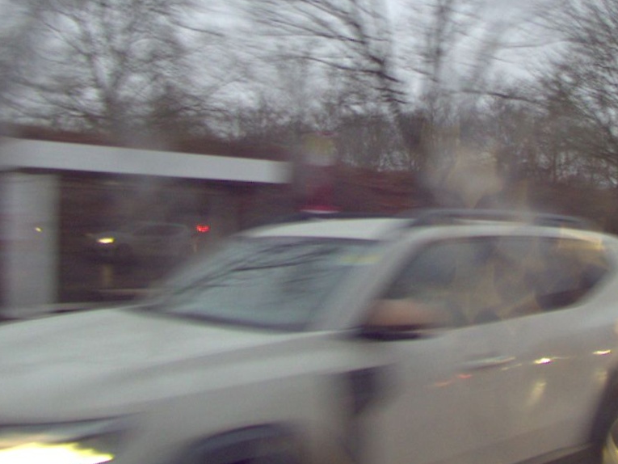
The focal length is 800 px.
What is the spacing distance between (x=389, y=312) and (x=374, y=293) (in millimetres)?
196

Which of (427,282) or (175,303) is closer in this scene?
(427,282)

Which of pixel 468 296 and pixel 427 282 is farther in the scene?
pixel 468 296

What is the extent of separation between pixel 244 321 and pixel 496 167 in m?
19.0

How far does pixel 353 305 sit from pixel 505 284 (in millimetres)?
981

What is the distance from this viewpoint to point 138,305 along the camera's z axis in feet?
13.5

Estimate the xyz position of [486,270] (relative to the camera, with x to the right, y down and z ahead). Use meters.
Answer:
(0.86, 0.18, 3.82)

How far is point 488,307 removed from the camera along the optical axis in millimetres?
3859

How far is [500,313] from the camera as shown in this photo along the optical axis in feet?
12.1

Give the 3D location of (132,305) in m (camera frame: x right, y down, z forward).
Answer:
(-0.90, 0.37, 4.13)

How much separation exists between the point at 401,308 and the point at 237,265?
1413 mm

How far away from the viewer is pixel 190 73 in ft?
133

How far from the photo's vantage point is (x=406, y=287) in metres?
3.41

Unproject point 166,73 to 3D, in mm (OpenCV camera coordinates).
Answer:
(-6728, -7188, 38241)

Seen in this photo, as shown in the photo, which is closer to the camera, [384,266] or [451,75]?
[384,266]

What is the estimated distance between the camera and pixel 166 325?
336 centimetres

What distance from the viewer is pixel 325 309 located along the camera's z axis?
10.3ft

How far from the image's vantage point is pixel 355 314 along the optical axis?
3.30 meters

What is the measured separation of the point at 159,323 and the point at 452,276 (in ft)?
4.76

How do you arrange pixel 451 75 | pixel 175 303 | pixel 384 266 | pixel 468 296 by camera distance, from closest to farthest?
pixel 384 266
pixel 468 296
pixel 175 303
pixel 451 75

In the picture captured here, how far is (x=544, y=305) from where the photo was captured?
12.7ft

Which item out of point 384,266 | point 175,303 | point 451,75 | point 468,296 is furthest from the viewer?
point 451,75

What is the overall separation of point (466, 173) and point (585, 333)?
60.1ft
